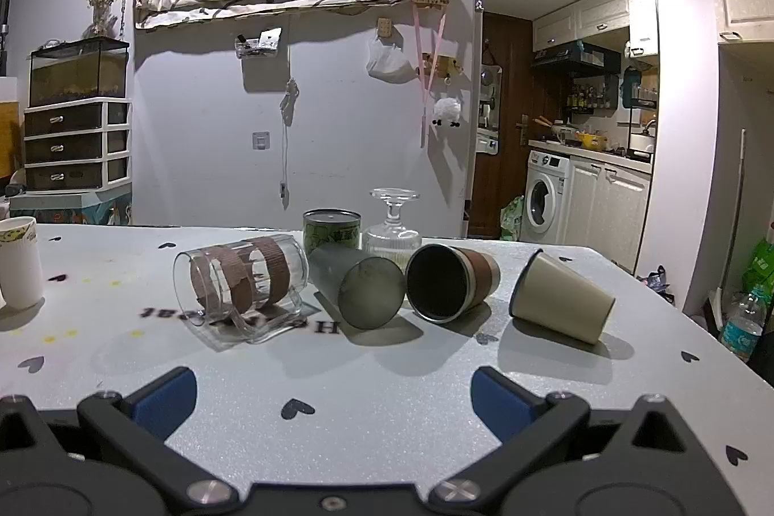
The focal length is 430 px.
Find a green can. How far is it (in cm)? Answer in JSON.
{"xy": [323, 226], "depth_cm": 49.7}
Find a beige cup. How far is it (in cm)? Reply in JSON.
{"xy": [554, 297], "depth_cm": 38.3}
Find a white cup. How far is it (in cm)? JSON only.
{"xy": [12, 238], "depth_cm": 36.2}
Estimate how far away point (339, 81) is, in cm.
118.8
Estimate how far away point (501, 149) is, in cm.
311.5
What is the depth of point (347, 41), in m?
1.15
